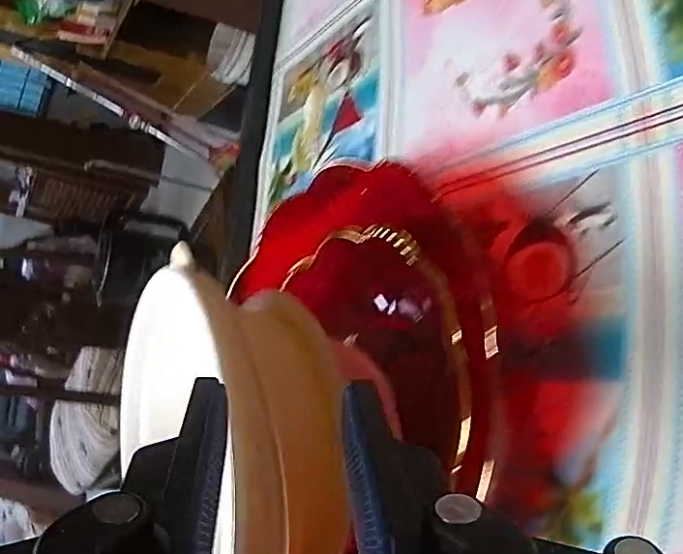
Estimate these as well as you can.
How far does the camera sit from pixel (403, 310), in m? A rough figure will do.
The z-distance from the camera to pixel (403, 310) is 0.23 m.
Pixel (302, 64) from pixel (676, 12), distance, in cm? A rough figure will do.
The vector from pixel (302, 64) to pixel (676, 12) has a length of 28 cm.
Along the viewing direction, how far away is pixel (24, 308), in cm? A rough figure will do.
In camera coordinates, pixel (24, 308) has a depth of 123 cm.
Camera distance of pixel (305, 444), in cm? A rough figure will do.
Seen from the camera, pixel (305, 444) lies at a depth of 17 cm.
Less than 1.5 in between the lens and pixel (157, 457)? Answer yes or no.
no
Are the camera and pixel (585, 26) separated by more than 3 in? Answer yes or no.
yes
